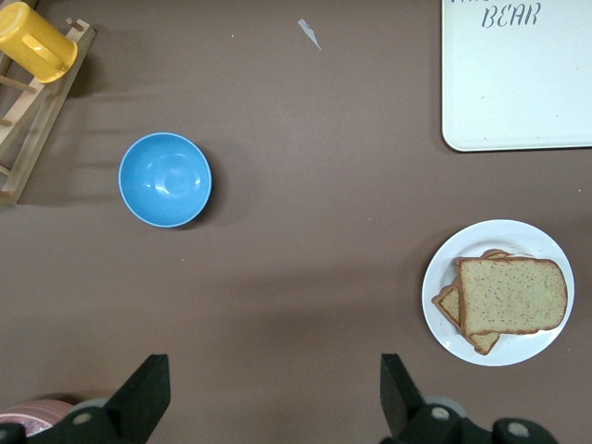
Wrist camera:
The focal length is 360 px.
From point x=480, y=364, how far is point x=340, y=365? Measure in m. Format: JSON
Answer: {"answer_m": 0.222}
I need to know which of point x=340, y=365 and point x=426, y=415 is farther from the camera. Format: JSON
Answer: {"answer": "point x=340, y=365"}
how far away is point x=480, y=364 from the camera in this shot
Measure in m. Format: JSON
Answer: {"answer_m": 0.565}
